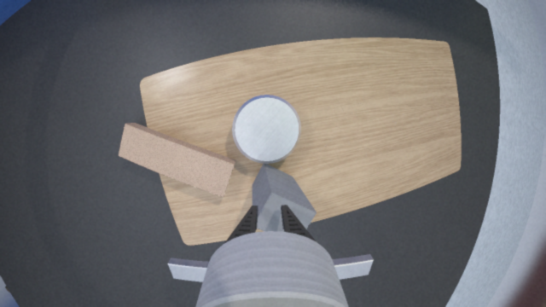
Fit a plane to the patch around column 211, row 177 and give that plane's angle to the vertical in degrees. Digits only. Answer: 90
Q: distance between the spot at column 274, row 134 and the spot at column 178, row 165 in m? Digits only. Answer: 0.13
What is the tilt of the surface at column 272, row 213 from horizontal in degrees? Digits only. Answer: 0
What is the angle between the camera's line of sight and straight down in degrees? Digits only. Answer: 11
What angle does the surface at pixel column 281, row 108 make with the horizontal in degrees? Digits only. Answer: 0
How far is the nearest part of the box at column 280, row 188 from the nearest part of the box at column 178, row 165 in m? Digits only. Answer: 0.03
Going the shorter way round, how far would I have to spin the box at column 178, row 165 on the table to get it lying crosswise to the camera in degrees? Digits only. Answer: 21
